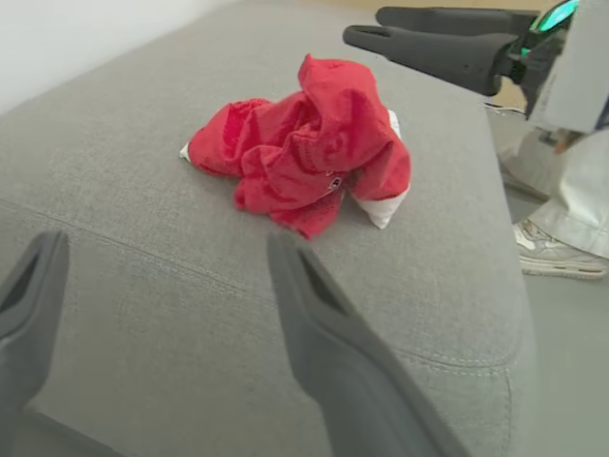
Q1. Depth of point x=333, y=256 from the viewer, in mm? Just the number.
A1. 405

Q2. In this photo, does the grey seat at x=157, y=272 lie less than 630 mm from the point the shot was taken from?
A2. yep

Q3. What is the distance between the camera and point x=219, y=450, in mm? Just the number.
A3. 420

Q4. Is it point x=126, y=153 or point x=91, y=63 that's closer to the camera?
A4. point x=126, y=153

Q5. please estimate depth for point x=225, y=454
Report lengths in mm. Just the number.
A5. 420

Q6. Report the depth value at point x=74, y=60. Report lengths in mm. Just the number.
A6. 650

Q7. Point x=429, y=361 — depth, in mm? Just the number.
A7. 384

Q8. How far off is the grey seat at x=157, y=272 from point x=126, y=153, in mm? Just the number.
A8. 124

